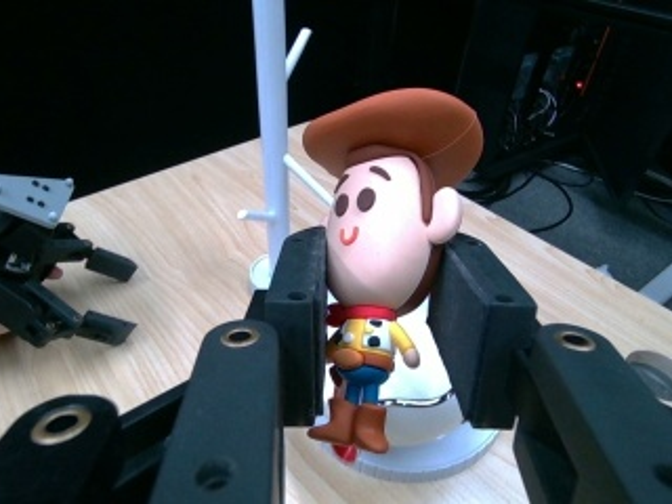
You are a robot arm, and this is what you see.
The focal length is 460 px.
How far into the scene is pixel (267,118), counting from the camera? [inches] around 12.9 in
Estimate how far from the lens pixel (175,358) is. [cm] around 37.4 cm
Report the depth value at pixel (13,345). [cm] around 37.9 cm
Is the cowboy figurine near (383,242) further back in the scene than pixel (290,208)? nope
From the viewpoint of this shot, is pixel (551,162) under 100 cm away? nope
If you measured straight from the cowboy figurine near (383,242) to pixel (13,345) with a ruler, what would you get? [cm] around 40.7 cm
